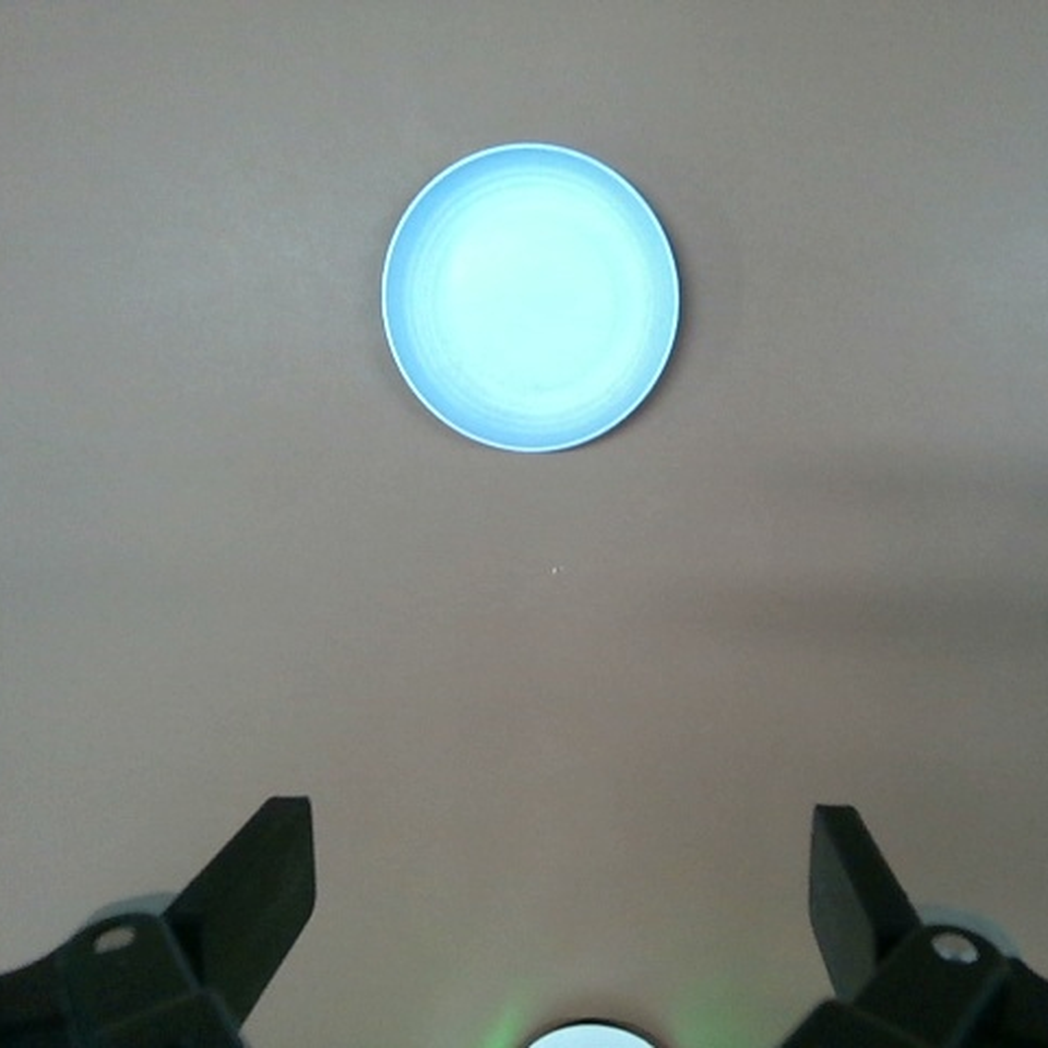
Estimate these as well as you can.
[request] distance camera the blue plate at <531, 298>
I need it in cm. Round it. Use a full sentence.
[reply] The camera is separated from the blue plate at <531, 298> by 58 centimeters.
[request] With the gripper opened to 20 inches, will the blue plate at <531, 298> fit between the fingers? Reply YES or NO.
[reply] YES.
